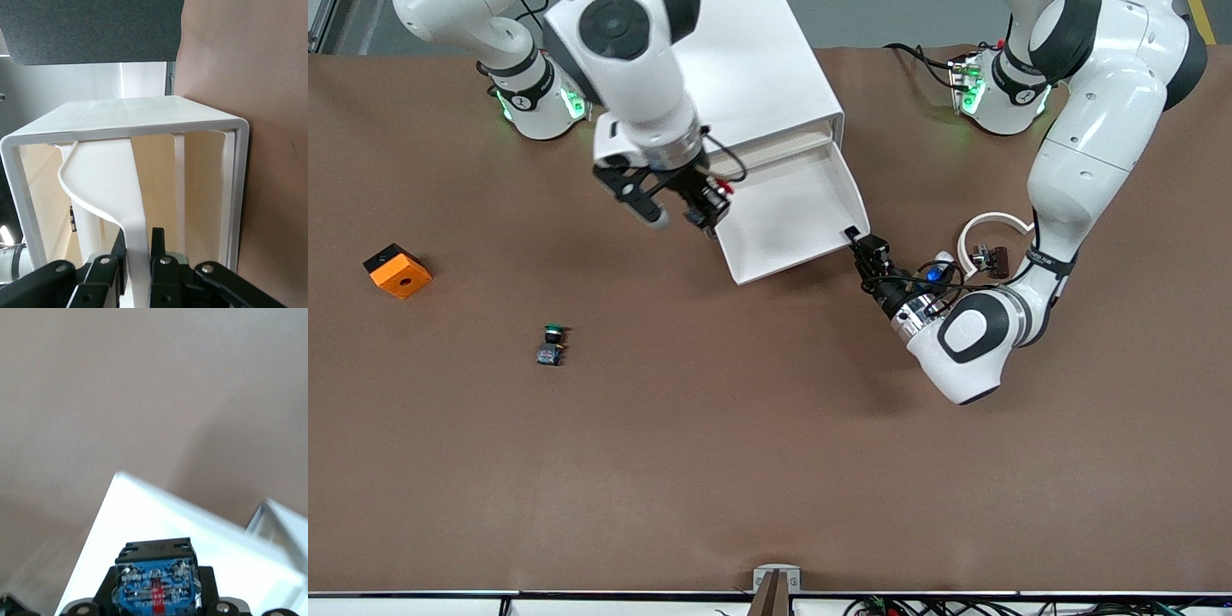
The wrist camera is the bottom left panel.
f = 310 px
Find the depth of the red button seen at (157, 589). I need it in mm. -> 129 millimeters
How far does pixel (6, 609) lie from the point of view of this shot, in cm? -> 36.8 centimeters
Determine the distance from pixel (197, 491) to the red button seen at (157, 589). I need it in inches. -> 13.1 inches
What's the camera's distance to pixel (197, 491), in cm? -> 45.6 centimeters
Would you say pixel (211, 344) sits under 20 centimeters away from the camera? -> no
